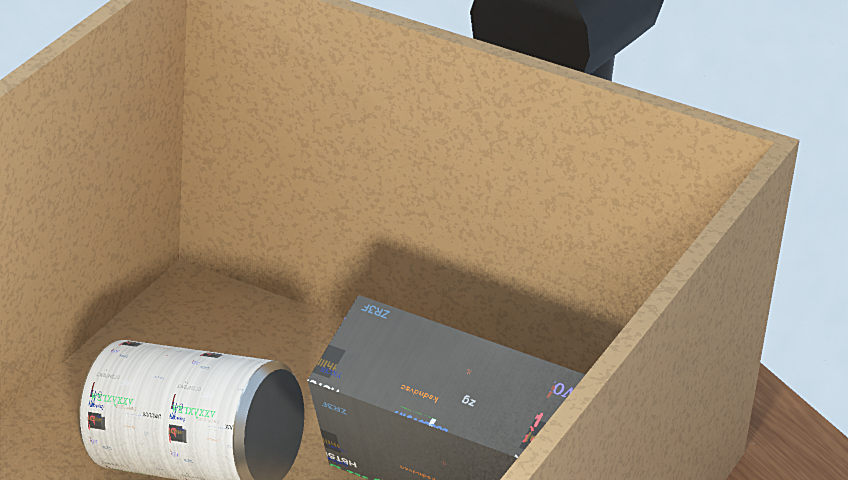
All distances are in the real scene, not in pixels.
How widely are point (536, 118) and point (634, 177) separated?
0.067 m

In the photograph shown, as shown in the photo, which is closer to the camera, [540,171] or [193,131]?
[540,171]

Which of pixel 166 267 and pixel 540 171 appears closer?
pixel 540 171

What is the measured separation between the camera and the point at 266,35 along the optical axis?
5.308 ft

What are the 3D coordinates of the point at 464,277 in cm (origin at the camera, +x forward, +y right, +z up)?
(163.5, 2.5, -2.3)

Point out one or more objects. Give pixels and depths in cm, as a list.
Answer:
- box (428, 398): 148.1 cm

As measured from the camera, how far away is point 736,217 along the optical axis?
1.421 metres

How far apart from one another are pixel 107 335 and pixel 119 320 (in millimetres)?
18

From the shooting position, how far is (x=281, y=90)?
5.356 ft

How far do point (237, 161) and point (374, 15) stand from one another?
155 mm

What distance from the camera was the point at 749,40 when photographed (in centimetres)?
397.7

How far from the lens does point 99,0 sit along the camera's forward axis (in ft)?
12.890

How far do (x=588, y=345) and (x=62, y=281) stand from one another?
317 millimetres

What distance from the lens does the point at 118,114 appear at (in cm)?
159.8

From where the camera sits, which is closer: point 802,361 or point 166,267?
point 166,267

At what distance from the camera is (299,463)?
156.8cm

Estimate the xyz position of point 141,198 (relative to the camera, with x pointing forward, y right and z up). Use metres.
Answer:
(1.661, -0.175, 0.026)

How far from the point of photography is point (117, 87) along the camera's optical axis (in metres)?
1.587
